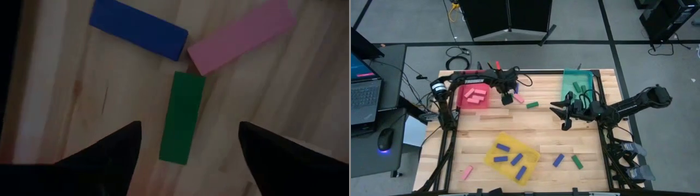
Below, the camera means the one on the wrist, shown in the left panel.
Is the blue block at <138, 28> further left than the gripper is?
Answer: Yes
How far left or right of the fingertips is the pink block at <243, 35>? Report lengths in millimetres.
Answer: 39mm right
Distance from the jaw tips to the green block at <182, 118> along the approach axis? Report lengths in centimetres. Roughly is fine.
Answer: 3cm
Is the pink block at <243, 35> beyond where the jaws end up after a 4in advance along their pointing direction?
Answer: No
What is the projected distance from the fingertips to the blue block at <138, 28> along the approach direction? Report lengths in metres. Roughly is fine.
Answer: 0.05m
